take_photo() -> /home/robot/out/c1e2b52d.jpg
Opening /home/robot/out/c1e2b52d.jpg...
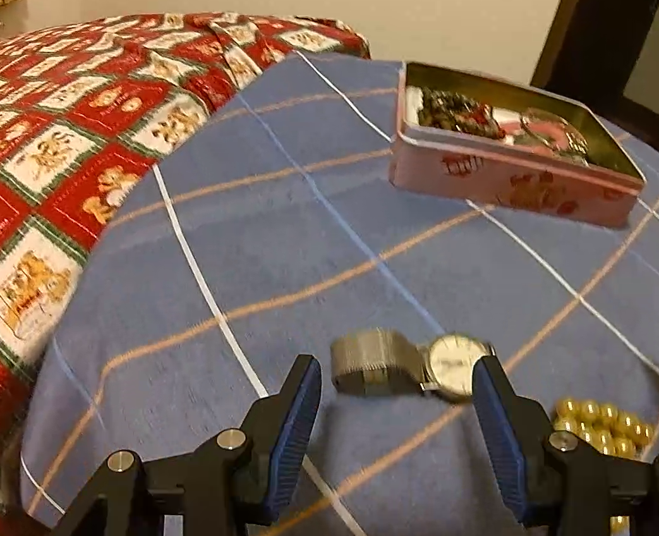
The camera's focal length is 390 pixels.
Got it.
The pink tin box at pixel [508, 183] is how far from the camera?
23.7 cm.

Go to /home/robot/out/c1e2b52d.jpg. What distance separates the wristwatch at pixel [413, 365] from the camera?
15.0 cm.

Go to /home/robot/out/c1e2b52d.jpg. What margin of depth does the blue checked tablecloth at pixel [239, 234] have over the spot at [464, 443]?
6.7 cm.

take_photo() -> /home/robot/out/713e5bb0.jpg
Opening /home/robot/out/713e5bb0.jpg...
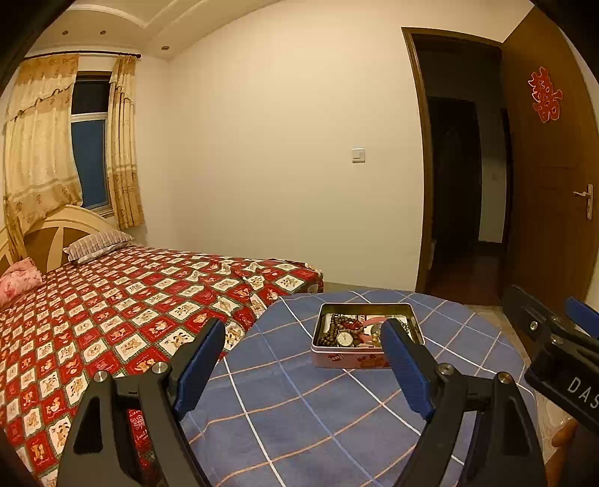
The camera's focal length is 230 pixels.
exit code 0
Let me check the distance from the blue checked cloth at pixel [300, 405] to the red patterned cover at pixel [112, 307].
69.6 cm.

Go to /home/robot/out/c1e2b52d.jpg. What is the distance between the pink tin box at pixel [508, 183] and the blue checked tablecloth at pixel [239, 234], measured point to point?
17.4 cm.

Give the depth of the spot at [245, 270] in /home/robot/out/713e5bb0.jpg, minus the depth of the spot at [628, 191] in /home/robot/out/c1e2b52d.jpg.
58.6 cm.

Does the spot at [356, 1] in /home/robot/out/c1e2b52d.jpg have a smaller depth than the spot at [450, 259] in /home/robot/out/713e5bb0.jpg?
Yes.

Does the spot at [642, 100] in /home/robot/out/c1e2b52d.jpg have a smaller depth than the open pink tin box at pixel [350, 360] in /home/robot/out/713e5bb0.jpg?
No.

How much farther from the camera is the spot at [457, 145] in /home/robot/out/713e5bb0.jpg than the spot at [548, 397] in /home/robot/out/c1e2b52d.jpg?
204.9 cm.

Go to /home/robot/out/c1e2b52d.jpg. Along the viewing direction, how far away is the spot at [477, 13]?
109.4 cm.

